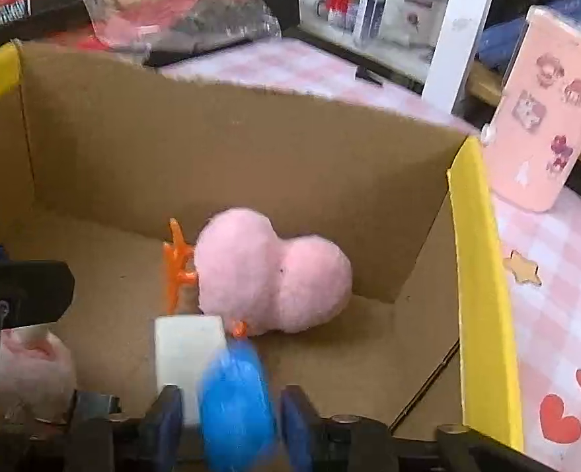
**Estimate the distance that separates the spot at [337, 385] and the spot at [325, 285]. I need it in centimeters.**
Approximately 5.5 cm.

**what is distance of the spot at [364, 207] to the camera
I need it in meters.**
Approximately 0.237 m.

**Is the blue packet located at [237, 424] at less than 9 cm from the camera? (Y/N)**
N.

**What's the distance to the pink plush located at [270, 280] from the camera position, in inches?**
Approximately 8.8 in.

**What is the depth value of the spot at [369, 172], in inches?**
Approximately 8.9 in.

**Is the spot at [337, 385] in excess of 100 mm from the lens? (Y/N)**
Y.

